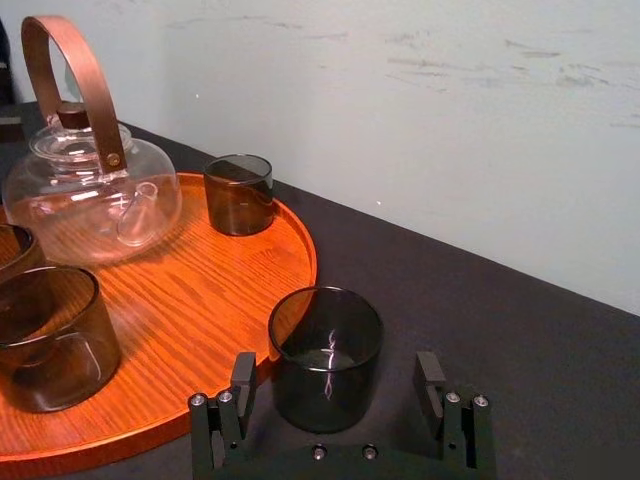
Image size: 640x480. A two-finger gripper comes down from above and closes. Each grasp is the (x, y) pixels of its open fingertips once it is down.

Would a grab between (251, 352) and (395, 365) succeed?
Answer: Yes

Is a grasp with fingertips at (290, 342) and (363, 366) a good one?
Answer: No

